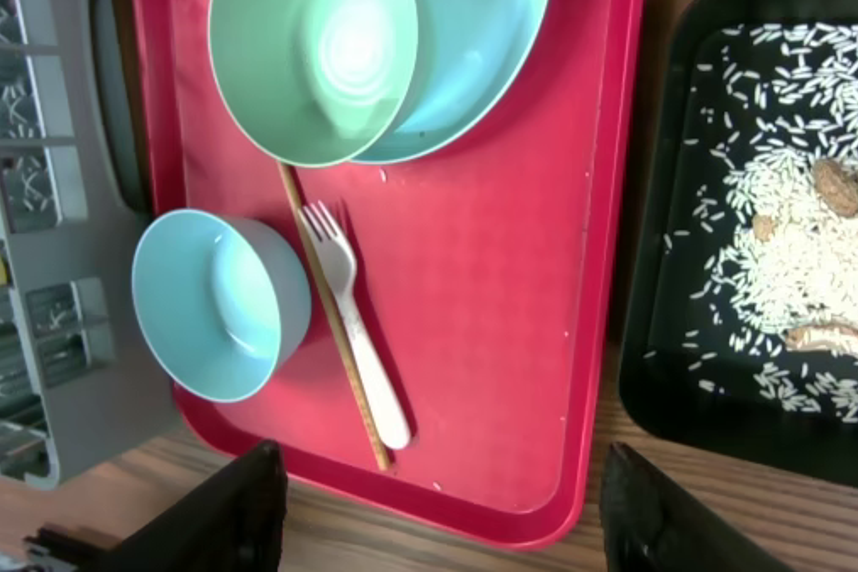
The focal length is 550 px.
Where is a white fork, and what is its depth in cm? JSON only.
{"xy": [329, 236], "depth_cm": 32.8}
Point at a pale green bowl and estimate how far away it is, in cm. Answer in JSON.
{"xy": [313, 21], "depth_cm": 30.4}
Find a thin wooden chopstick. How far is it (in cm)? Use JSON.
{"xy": [339, 337], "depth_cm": 34.0}
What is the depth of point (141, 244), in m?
0.337
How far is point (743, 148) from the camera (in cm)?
23.7
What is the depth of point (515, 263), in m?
0.291
